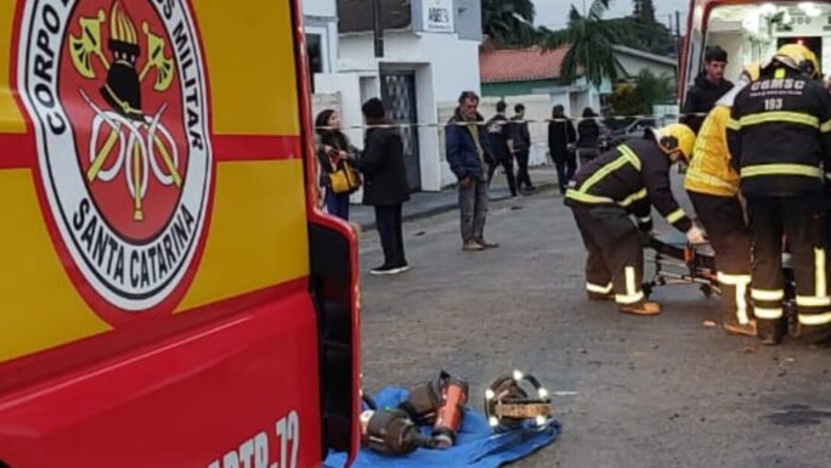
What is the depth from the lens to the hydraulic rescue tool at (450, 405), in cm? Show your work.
Edge pixels: (454, 376), (445, 448)
True size across the line of sight ≈ 32.8 cm
Size in pixels = √((454 - 445)² + (448 - 376)²) = 73 px
Focal length ≈ 1260 px
Depth = focal length × true size / size in pixels = 1260 × 32.8 / 73 = 566.1 cm
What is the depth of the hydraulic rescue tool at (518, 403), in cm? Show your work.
Edge pixels: (483, 400), (551, 400)
True size across the line of sight ≈ 30.7 cm
Size in pixels = 551 - 483 = 68 px
Depth = focal length × true size / size in pixels = 1260 × 30.7 / 68 = 568.9 cm
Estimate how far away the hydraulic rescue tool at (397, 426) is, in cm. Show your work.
Edge pixels: (360, 438), (427, 438)
True size across the line of sight ≈ 28.8 cm
Size in pixels = 427 - 360 = 67 px
Depth = focal length × true size / size in pixels = 1260 × 28.8 / 67 = 541.6 cm
